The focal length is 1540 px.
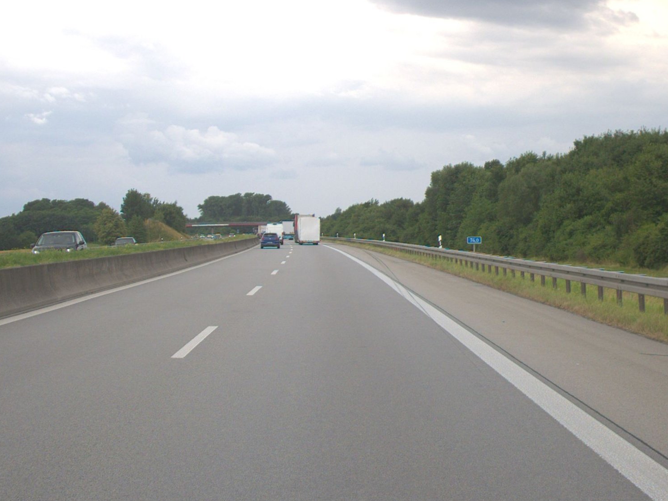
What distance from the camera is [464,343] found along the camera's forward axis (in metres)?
20.6

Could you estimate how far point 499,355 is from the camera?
743 inches

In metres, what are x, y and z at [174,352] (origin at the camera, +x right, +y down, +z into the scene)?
(-2.00, 1.27, 19.31)

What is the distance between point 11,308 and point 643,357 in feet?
41.6

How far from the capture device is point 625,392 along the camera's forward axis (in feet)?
47.8

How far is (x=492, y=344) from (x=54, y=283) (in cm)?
1391

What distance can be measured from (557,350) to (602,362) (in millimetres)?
1838

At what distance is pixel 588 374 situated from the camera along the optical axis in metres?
16.3

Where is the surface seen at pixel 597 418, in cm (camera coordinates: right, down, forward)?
(215, 136, 1256)

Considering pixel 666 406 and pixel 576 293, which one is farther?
pixel 576 293

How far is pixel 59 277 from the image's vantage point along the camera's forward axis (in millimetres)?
32678

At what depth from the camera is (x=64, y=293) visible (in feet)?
107

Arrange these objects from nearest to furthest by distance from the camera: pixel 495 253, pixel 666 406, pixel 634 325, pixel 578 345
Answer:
1. pixel 666 406
2. pixel 578 345
3. pixel 634 325
4. pixel 495 253

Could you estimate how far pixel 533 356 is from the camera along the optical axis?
18.8 m

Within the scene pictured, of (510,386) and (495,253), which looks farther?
(495,253)

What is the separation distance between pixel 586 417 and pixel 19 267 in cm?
2069

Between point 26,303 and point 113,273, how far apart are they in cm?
1202

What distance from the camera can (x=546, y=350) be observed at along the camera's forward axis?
1951 cm

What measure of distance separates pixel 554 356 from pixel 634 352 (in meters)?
1.34

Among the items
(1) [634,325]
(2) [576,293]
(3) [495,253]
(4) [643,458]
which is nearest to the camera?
(4) [643,458]

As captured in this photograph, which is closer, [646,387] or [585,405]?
[585,405]

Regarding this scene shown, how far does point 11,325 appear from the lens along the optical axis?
80.6 ft

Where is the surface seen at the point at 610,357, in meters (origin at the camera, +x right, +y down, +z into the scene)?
(3.32, 1.28, 18.53)
